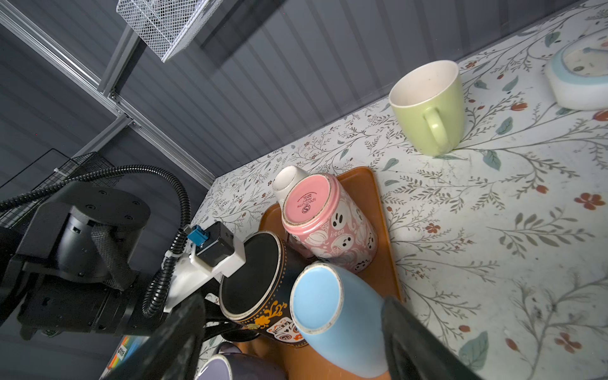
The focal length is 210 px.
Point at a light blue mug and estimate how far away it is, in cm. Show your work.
Location: (334, 304)
Edge pixels: (320, 354), (370, 286)
Apparent size = sqrt((370 - 320)^2 + (354 - 286)^2) = 84 px
Physical size: about 7.4 cm
Depth = focal length * physical size / apparent size = 210 * 7.4 / 84 = 18.5 cm
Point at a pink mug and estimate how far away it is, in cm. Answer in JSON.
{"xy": [324, 219], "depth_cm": 23.0}
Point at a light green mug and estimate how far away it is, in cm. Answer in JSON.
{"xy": [433, 115], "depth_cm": 25.1}
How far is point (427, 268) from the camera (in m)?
0.25
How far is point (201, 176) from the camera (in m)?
0.95
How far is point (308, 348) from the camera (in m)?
0.27
